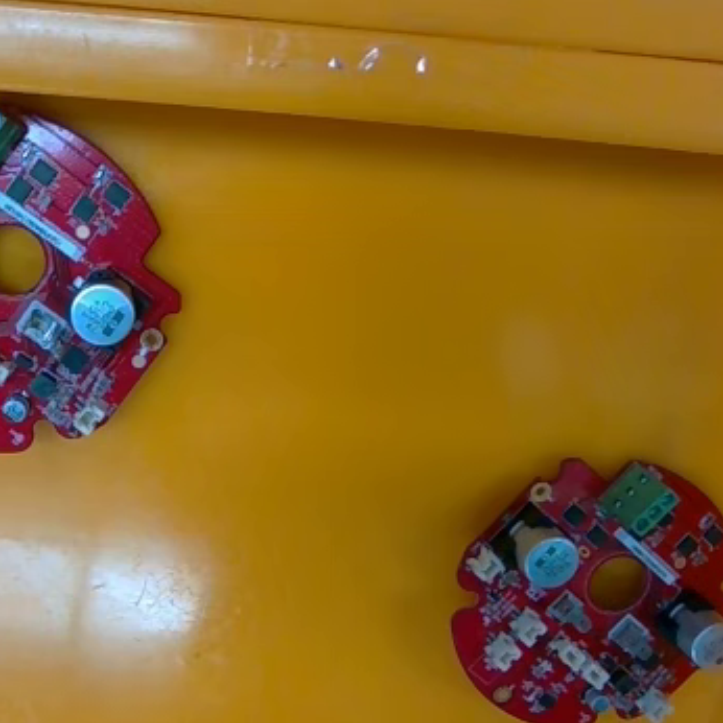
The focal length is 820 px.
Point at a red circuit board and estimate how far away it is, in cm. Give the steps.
Pixel: (692, 544)
Edge pixels: (494, 702), (698, 489)
Span in the image = √((698 - 494)² + (702 - 489)²) = 295 px
True span ≈ 9.0 cm
Depth = focal length × true span / span in the image = 820 × 9.0 / 295 = 25.0 cm
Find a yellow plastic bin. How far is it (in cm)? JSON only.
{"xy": [404, 226], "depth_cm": 21.7}
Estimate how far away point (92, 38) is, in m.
0.142
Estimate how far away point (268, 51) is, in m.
0.142
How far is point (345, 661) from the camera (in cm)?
27.2
